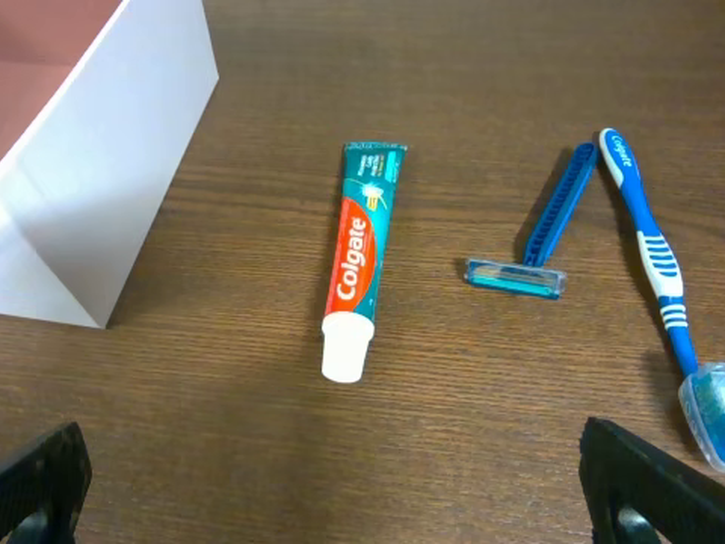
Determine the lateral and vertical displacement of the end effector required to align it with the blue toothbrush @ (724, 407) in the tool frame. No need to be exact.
right by 14 cm / down by 5 cm
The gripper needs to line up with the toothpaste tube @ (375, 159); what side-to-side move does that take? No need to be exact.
right by 3 cm
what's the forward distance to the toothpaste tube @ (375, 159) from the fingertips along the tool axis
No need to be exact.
19 cm
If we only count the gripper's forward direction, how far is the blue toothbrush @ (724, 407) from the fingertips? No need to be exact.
7 cm
